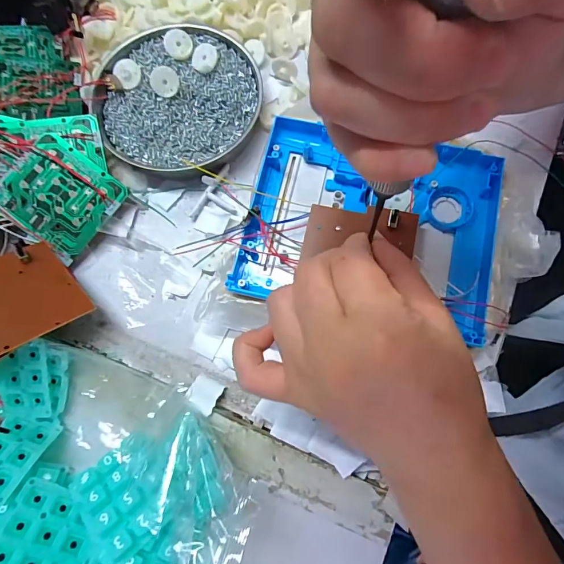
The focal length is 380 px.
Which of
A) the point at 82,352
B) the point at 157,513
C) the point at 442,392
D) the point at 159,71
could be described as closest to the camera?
the point at 442,392

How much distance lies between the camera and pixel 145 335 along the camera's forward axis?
11.14 inches

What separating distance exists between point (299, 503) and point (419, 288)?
15.7cm

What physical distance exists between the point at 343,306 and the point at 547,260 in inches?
6.55

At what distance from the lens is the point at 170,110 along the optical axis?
32.0 cm

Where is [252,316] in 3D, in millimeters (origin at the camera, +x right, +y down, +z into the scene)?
(-20, 23, 256)

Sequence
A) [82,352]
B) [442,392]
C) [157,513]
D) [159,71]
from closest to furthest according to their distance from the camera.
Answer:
[442,392], [157,513], [82,352], [159,71]

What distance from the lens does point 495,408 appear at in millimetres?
254

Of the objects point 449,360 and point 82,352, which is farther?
point 82,352

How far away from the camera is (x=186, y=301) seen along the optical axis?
11.26 inches

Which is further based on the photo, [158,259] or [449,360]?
[158,259]

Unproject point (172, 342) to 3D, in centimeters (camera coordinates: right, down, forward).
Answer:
(-8.1, 4.4, 28.2)

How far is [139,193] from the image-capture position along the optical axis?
0.31 meters

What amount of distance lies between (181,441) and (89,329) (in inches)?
4.32

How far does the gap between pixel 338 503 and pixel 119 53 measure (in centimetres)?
38.3

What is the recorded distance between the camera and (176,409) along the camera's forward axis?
0.26 meters

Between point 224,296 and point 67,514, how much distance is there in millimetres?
154

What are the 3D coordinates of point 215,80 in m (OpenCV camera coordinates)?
(-0.056, -0.171, 0.316)

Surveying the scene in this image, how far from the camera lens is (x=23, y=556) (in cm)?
21.0

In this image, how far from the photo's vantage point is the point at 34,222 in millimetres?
281

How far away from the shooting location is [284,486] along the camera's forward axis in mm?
243

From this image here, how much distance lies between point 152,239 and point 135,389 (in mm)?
113

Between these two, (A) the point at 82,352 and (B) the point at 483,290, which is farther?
(A) the point at 82,352
